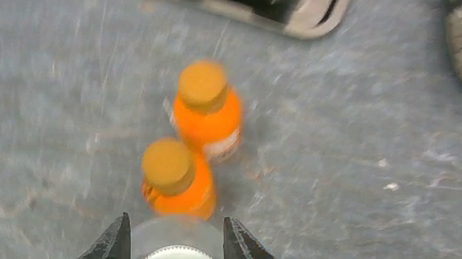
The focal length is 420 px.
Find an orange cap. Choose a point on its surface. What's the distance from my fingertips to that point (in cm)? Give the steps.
Where the fingertips would meet: at (179, 228), depth ≈ 14.9 cm
Orange cap: at (202, 89), depth ≈ 33.9 cm
Forward = object depth - fingertip depth = 33.9 - 14.9 = 19.0 cm
Right of the fingertips ≈ 1.6 cm
Down from the fingertips ≈ -8.6 cm
Distance = sqrt(forward^2 + right^2 + down^2) = sqrt(19.0^2 + 1.6^2 + (-8.6)^2) = 20.9 cm
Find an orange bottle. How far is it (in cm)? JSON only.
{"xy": [178, 185], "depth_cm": 32.5}
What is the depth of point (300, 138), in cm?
43.8
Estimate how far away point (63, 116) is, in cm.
48.8
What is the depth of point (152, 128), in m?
0.466
